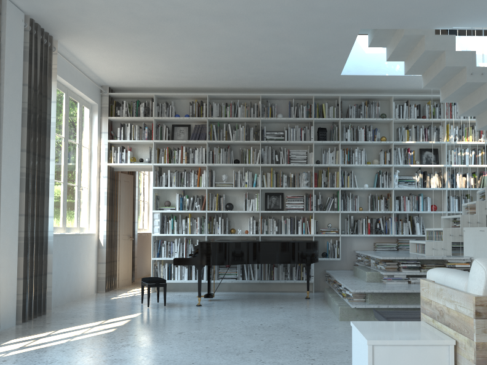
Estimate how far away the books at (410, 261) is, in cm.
667.3
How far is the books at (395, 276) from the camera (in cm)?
652.0
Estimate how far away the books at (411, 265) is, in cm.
663.3
